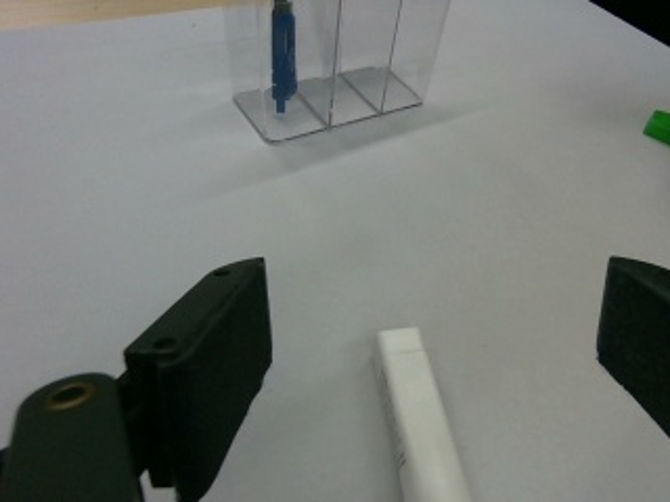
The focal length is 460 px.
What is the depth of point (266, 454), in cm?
17.1
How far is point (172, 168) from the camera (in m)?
0.256
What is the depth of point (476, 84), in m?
0.377
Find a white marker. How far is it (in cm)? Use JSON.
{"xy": [417, 417], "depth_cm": 16.9}
